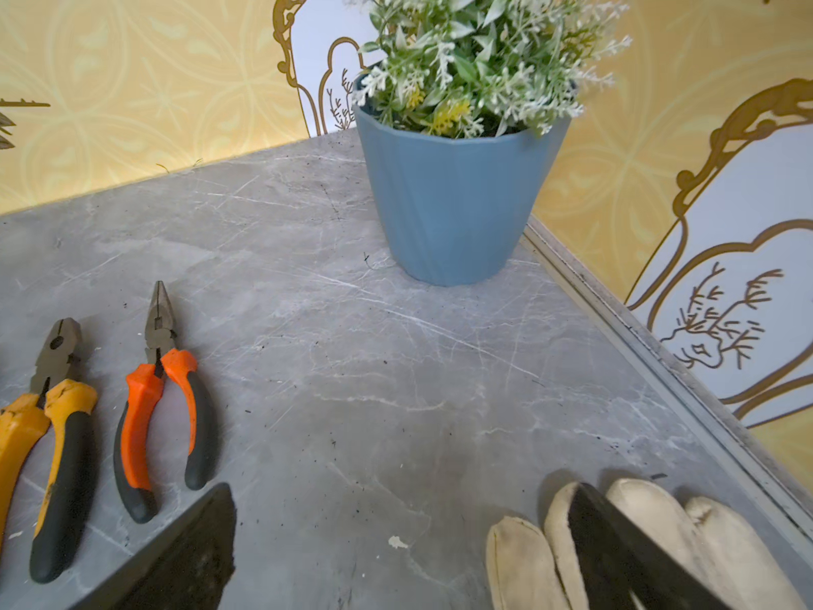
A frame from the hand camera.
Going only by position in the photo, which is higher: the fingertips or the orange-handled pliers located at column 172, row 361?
The orange-handled pliers located at column 172, row 361
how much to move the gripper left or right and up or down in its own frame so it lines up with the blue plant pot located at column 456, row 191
Right by 3.5 centimeters, up by 5.4 centimeters
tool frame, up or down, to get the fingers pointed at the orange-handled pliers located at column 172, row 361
Down
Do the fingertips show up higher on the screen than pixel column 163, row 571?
Yes
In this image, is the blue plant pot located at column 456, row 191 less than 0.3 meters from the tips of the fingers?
Yes
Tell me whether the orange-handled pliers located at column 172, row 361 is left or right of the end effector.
Left
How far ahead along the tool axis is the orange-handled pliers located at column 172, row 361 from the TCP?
12.4 centimeters
